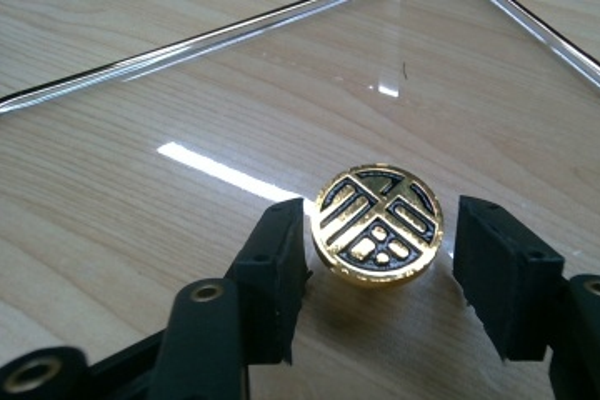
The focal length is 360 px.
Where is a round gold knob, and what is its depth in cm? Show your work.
Position in the image: (377, 217)
Edges: (312, 225), (442, 225)
Apparent size = 442 - 312 = 130 px
True size ≈ 3.1 cm
Distance = focal length × true size / apparent size = 360 × 3.1 / 130 = 8.6 cm
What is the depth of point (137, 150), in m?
0.134
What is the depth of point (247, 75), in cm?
15.4
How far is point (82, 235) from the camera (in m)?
0.117
